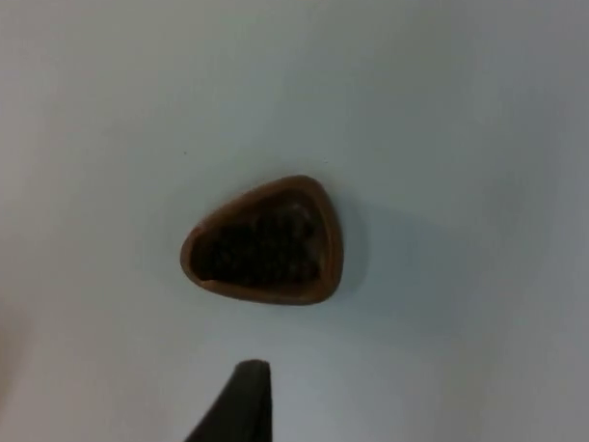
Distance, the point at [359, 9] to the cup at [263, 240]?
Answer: They're about 16.2 centimetres apart.
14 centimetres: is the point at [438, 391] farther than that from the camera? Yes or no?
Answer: Yes.
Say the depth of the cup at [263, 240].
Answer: Somewhere near 34.8 centimetres.
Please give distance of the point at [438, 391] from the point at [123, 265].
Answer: Best guess: 20.2 centimetres.
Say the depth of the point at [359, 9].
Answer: 38.2 centimetres.
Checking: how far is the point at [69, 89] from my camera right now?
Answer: I'd say 38.0 centimetres.
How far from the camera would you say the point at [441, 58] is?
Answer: 37.4 centimetres, roughly.
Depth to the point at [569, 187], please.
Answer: Somewhere near 35.8 centimetres.
